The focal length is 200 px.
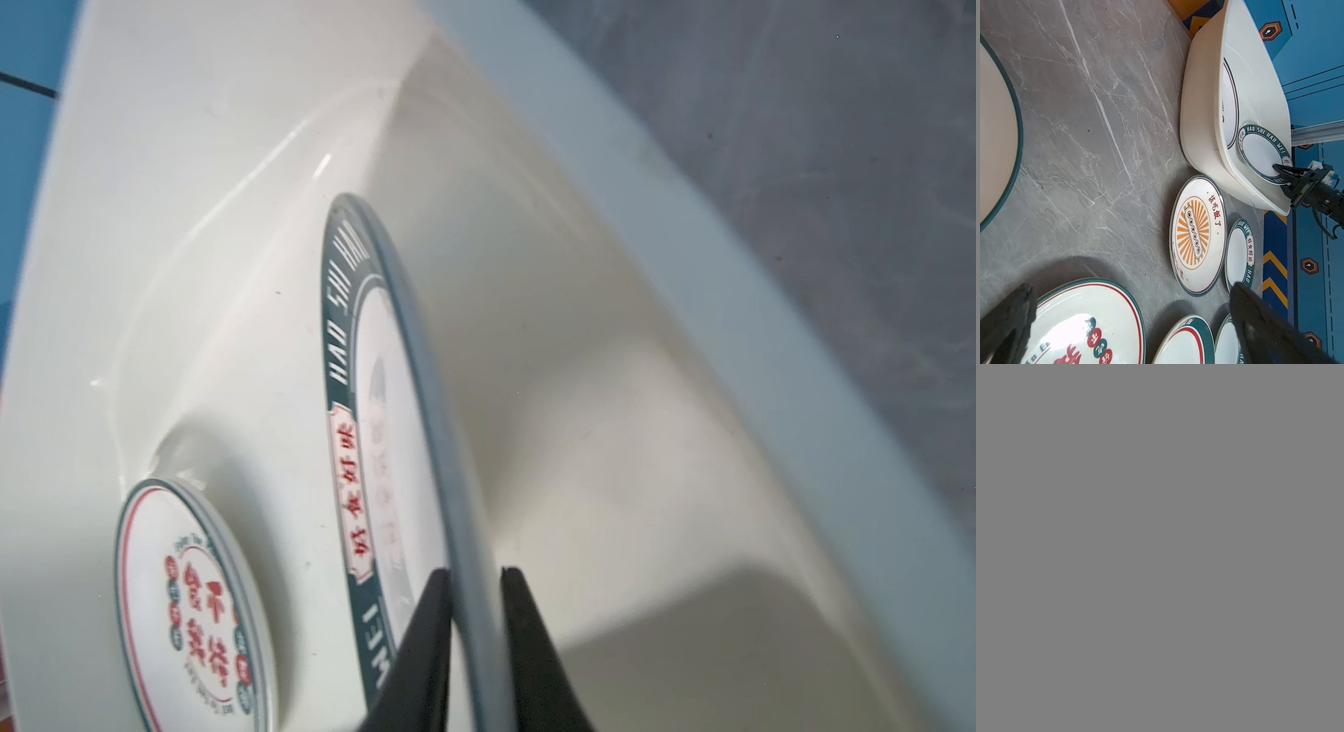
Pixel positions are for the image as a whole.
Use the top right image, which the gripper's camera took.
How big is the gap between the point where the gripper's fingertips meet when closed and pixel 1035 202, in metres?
0.148

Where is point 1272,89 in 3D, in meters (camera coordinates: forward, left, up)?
(0.590, -0.289, 0.231)

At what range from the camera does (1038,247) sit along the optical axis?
0.187 meters

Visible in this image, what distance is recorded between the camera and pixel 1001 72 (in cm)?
15.0

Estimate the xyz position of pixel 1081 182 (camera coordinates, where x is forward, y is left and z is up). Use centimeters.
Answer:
(22.6, 9.5, 0.0)

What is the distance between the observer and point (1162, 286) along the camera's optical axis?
0.331 meters

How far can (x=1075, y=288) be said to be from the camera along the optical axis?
19.5 centimetres

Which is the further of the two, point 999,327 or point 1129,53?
point 1129,53

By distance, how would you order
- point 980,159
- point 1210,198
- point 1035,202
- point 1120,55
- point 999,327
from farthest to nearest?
point 1210,198 → point 1120,55 → point 1035,202 → point 980,159 → point 999,327

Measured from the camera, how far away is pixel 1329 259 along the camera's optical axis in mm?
699

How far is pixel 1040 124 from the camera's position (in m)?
0.192

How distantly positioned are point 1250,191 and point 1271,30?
0.333 m

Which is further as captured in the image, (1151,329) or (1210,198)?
(1210,198)

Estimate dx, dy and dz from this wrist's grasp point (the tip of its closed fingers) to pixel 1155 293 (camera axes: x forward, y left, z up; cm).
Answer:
(22.3, -0.3, -11.1)

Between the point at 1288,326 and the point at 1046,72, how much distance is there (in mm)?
257

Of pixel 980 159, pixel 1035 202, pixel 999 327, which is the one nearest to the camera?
pixel 999 327

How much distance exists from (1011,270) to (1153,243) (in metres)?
0.192

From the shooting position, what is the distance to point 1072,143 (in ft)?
0.718

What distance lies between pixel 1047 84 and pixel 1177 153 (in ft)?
0.780

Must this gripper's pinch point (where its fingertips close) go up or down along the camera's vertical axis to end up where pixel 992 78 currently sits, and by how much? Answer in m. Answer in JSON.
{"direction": "up", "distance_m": 0.129}

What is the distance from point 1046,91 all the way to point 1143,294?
0.913 ft

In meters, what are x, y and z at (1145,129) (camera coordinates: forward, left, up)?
(0.314, 0.028, 0.076)

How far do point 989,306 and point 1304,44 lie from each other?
0.685m

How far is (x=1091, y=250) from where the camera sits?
234 millimetres

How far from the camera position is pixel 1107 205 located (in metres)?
0.252

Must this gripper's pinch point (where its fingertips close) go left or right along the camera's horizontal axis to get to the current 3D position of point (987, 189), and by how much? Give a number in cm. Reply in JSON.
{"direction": "left", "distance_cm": 12.5}

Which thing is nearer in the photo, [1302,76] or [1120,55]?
[1120,55]
